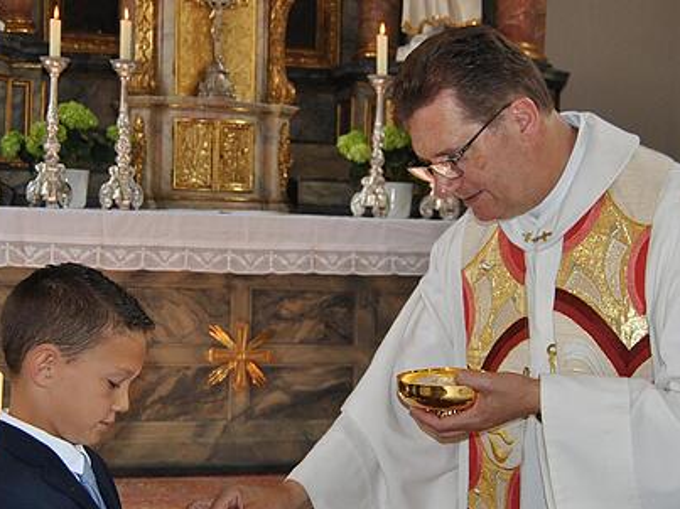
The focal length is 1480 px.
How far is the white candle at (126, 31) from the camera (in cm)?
668.4
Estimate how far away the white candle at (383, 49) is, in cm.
705.9
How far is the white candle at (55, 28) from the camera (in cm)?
642.2
